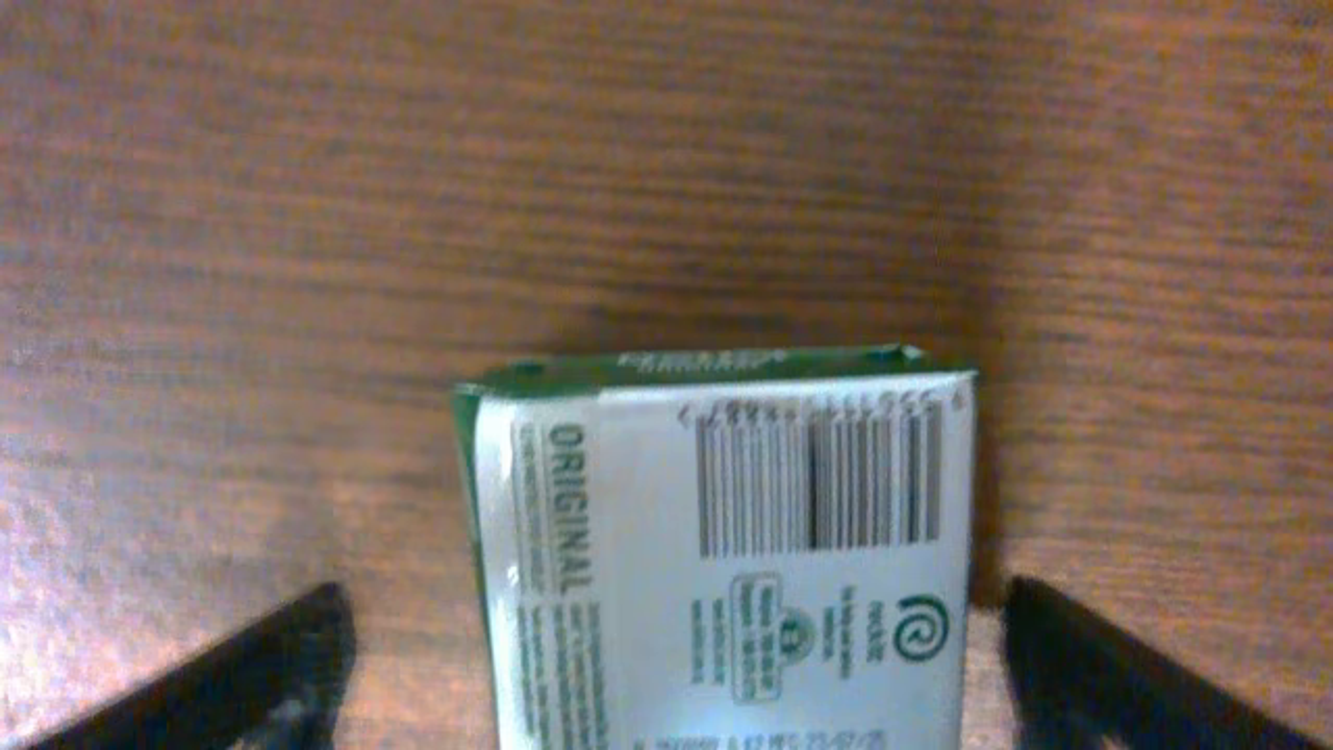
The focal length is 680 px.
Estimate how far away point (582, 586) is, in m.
0.071
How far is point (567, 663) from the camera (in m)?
0.073
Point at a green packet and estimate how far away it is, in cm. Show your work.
Position in the image: (719, 492)
Endpoints: (475, 547), (967, 547)
Size in pixels = 967 - 475 = 492 px
Real size ≈ 5.3 cm
Depth = focal length × real size / size in pixels = 680 × 5.3 / 492 = 7.3 cm
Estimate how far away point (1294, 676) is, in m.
0.108
